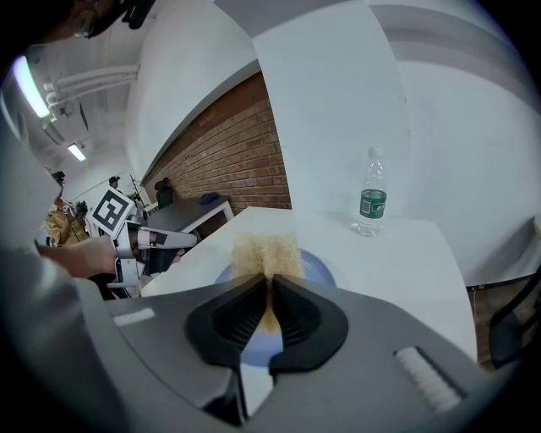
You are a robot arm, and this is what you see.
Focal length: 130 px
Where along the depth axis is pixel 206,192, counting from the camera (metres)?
Approximately 1.205 metres.
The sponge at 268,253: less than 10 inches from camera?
Yes.
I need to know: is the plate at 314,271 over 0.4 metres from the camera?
No.
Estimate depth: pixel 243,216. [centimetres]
Approximately 59.7 centimetres.
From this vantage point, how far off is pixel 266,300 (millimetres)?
Approximately 100 millimetres.
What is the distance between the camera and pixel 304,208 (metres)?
Approximately 0.508 metres.
